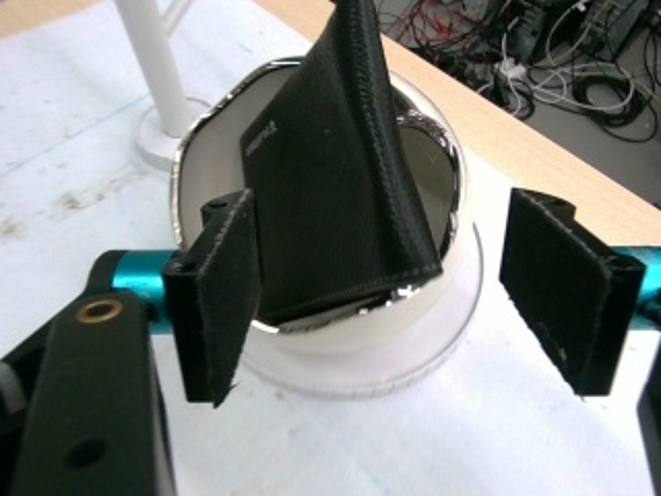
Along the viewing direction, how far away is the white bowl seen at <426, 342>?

About 23 cm from the camera.

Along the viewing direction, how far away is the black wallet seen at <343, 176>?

About 15 cm from the camera.

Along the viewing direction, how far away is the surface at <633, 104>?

About 131 cm from the camera.

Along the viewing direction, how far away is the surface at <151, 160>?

About 30 cm from the camera.

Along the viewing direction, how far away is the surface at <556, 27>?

About 130 cm from the camera.

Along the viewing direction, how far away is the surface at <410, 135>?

About 18 cm from the camera.

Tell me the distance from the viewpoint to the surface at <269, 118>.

Approximately 20 cm.

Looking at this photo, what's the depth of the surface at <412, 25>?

It's 149 cm away.

